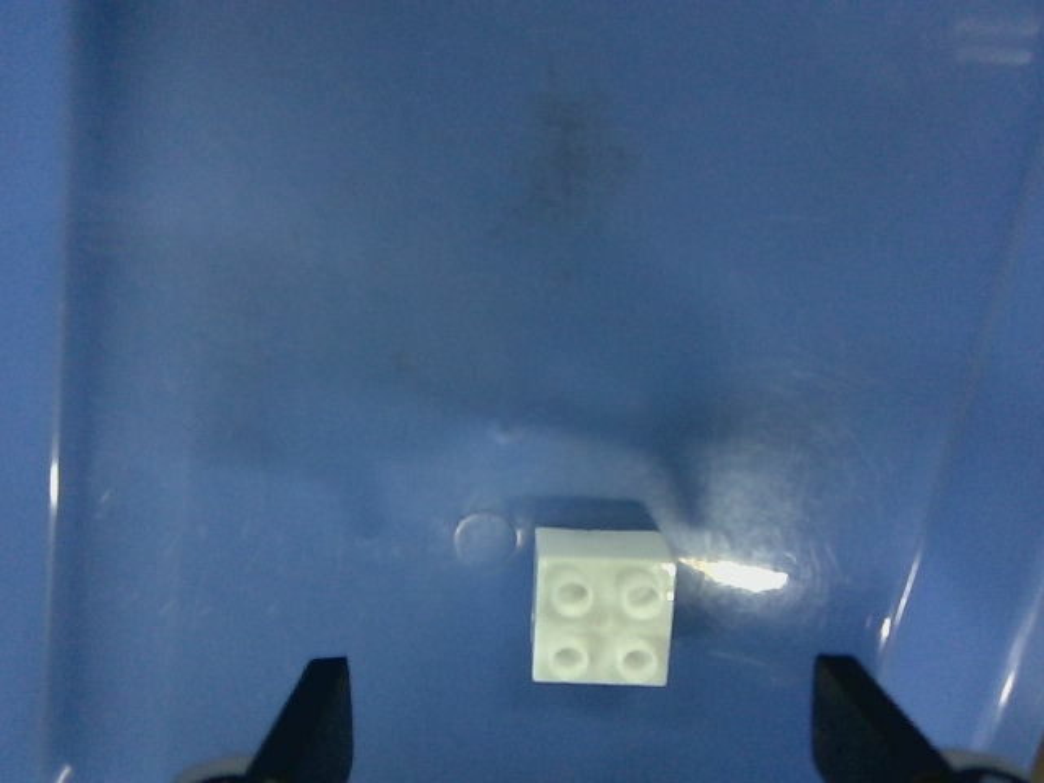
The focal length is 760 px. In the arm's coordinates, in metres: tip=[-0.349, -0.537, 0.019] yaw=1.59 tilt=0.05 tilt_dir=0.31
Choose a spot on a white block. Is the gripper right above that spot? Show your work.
White block: pixel (601, 609)
Where the gripper would land: (580, 635)
Offset right in the image ≈ 0.005 m
Offset up in the image ≈ 0.006 m
Image right, in the arm's axes = (cos(yaw), sin(yaw)) = (cos(1.59), sin(1.59)) = (-0.019, 1.000)
Image up, in the arm's axes = (-sin(yaw), cos(yaw)) = (-1.000, -0.019)
Move = offset right · image right + offset up · image up = 0.005 · (-0.019, 1.000) + 0.006 · (-1.000, -0.019) = (-0.006, 0.005) m
Goal = tip + move = (-0.349, -0.537) + (-0.006, 0.005) = (-0.355, -0.532) m
Distance to move = √((-0.006)² + 0.005²) = 0.008 m
Lined up (within 0.02 m)? 0.008 < 0.02, so yes
